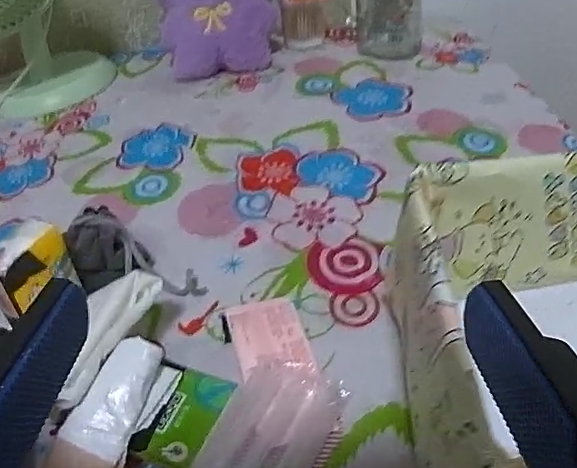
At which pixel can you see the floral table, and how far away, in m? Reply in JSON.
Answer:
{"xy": [195, 109], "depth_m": 0.520}

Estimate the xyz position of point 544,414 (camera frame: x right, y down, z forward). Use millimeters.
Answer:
(44, 33, 79)

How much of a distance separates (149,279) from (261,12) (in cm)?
41.3

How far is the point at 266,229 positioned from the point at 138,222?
101 mm

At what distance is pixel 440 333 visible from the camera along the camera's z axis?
0.547 ft

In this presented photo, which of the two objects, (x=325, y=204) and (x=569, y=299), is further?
(x=325, y=204)

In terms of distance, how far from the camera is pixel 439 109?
1.568ft

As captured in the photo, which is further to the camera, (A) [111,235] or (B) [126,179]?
(B) [126,179]

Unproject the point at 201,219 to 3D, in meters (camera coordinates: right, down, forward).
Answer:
(-0.064, -0.010, 0.380)

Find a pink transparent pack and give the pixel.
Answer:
(271, 416)

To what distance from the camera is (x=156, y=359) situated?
0.235 meters

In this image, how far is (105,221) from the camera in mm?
331

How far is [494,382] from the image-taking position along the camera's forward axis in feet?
0.336

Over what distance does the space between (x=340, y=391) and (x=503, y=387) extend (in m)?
0.168

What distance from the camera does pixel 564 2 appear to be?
2.209 ft

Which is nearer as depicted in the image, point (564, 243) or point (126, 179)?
point (564, 243)

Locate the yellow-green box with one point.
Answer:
[453,283]

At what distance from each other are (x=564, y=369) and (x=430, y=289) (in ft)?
0.329

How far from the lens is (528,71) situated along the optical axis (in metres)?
0.750

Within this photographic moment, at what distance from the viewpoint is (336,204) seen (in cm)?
38.1
